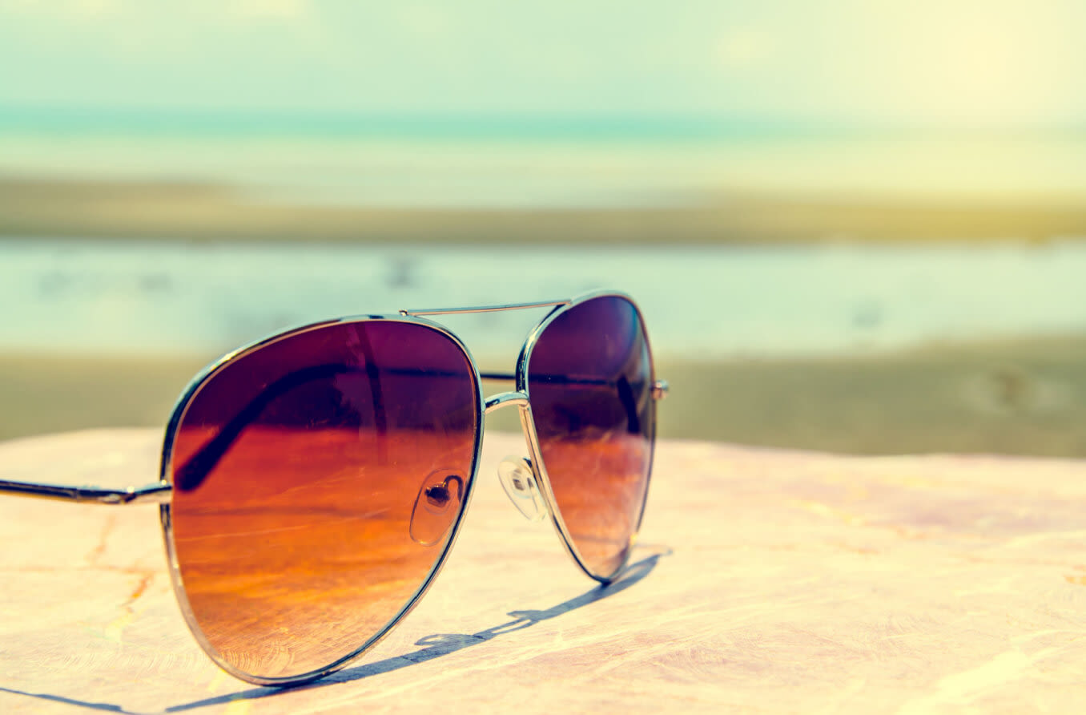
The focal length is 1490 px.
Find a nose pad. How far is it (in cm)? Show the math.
Position in the image: (436, 506)
Opposite edges: (420, 543), (452, 470)
Size in pixels = sqrt((452 - 420)^2 + (543 - 470)^2) = 80 px
True size ≈ 1.3 cm
Depth = focal length * true size / size in pixels = 1490 * 1.3 / 80 = 24.2 cm
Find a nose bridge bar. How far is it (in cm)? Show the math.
Position in the image: (482, 308)
Opposite edges: (400, 312), (569, 301)
Size in pixels = sqrt((569 - 400)^2 + (312 - 301)^2) = 169 px
True size ≈ 3.0 cm
Depth = focal length * true size / size in pixels = 1490 * 3.0 / 169 = 26.4 cm
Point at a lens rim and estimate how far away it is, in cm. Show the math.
Position in the image: (168, 478)
Opposite edges: (211, 657), (412, 318)
Size in pixels = sqrt((412 - 211)^2 + (657 - 318)^2) = 394 px
True size ≈ 5.2 cm
Depth = focal length * true size / size in pixels = 1490 * 5.2 / 394 = 19.7 cm
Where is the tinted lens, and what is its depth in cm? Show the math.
Position in the image: (320, 490)
Opposite edges: (223, 660), (418, 324)
Size in pixels = sqrt((418 - 223)^2 + (660 - 324)^2) = 388 px
True size ≈ 5.6 cm
Depth = focal length * true size / size in pixels = 1490 * 5.6 / 388 = 21.5 cm
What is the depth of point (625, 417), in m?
0.275
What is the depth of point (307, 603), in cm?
21.3
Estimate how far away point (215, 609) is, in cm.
20.2
